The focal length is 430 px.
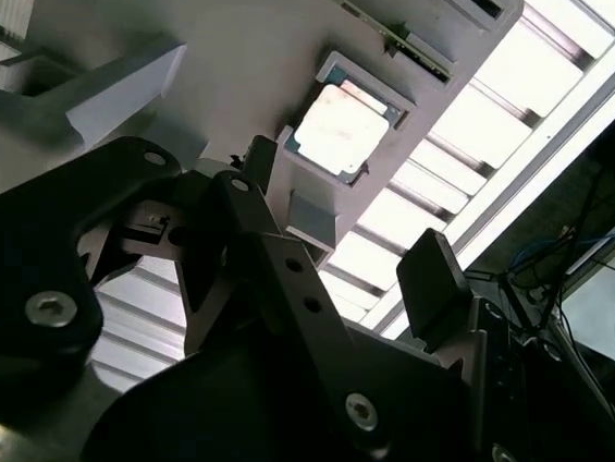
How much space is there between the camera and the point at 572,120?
0.254 meters

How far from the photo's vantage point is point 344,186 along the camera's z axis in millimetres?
262

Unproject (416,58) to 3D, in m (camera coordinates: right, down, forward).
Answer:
(0.054, -0.086, 0.214)

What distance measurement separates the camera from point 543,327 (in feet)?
3.306

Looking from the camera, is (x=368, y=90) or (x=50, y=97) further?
(x=368, y=90)

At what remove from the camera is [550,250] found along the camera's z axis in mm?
1184

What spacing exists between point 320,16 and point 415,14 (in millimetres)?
49

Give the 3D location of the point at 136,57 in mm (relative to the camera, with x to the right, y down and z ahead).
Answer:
(-77, -78, 194)

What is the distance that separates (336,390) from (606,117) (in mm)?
273

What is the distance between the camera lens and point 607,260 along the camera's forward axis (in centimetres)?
114.3

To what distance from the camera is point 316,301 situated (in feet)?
0.265

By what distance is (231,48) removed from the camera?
0.234m

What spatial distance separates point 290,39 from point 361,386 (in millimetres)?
207

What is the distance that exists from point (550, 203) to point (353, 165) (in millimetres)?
1174

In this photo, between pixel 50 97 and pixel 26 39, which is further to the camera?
pixel 26 39

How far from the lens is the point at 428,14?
0.220m

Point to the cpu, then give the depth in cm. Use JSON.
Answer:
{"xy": [342, 134], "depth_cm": 24.2}

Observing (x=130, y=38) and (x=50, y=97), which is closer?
(x=50, y=97)
